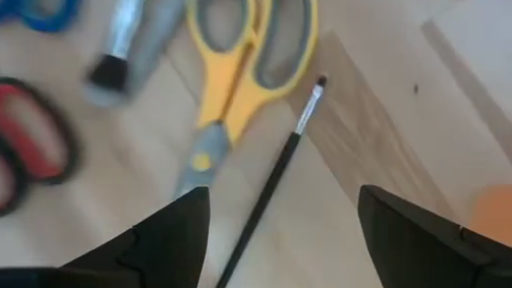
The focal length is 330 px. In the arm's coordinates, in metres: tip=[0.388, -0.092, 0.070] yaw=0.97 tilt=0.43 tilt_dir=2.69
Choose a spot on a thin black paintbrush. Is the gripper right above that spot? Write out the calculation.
Thin black paintbrush: at (268, 189)
Spot straight below the gripper: (287, 186)
Gap right in the image: about -0.011 m
Gap up in the image: about -0.002 m
Image right, in the arm's axes = (cos(yaw), sin(yaw)) = (cos(0.97), sin(0.97)) = (0.565, 0.825)
Image up, in the arm's axes = (-sin(yaw), cos(yaw)) = (-0.825, 0.565)
Move = gap right * image right + gap up * image up = -0.011 * (0.565, 0.825) + (-0.002) * (-0.825, 0.565) = (-0.005, -0.010) m
Target = tip + move = (0.388, -0.092) + (-0.005, -0.010) = (0.383, -0.102) m
Length of the move = sqrt((-0.005)^2 + (-0.010)^2) = 0.011 m
Lined up (within 0.02 m)? 0.011 < 0.02, so yes
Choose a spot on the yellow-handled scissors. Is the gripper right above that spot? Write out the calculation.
Yellow-handled scissors: at (233, 71)
Spot straight below the gripper: (287, 186)
Gap right in the image: about -0.030 m
Gap up in the image: about 0.063 m
Image right, in the arm's axes = (cos(yaw), sin(yaw)) = (cos(0.97), sin(0.97)) = (0.565, 0.825)
Image up, in the arm's axes = (-sin(yaw), cos(yaw)) = (-0.825, 0.565)
Move = gap right * image right + gap up * image up = -0.030 * (0.565, 0.825) + 0.063 * (-0.825, 0.565) = (-0.069, 0.011) m
Target = tip + move = (0.388, -0.092) + (-0.069, 0.011) = (0.319, -0.081) m
Length of the move = sqrt((-0.069)^2 + 0.011^2) = 0.070 m
Lined up (within 0.02 m)? 0.070 >= 0.02, so no
